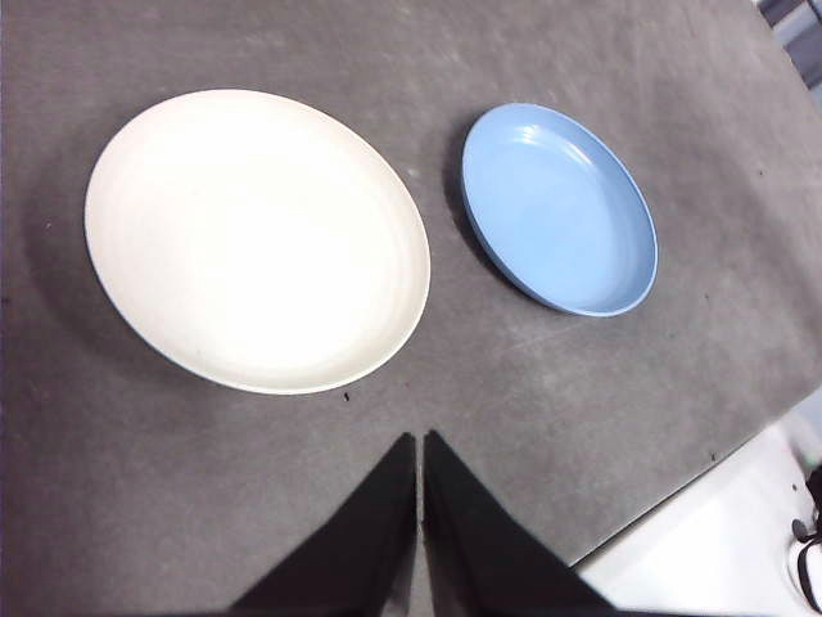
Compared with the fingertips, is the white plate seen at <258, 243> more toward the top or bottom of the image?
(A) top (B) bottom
(A)
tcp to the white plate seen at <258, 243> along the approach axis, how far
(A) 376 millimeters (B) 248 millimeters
(B)
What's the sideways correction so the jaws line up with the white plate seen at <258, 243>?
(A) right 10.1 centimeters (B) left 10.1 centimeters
(B)
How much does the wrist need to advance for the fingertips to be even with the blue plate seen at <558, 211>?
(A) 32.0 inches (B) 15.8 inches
(B)
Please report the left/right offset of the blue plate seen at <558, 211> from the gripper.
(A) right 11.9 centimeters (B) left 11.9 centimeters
(A)
